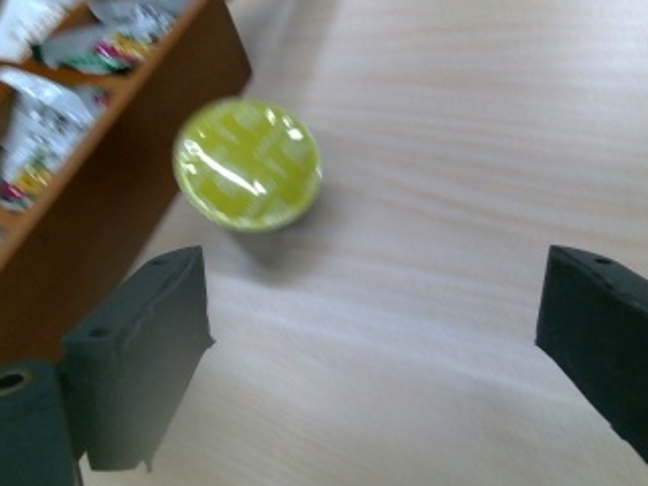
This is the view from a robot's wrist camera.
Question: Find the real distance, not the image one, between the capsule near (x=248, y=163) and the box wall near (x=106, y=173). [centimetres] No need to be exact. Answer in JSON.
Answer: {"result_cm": 5}

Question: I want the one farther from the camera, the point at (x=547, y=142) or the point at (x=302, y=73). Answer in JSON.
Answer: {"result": "point at (x=302, y=73)"}

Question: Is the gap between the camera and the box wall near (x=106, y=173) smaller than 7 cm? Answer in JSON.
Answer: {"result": false}

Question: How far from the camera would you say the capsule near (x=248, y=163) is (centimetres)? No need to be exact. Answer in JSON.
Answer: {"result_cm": 16}

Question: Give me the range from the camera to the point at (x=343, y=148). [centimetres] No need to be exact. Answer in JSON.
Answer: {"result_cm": 20}

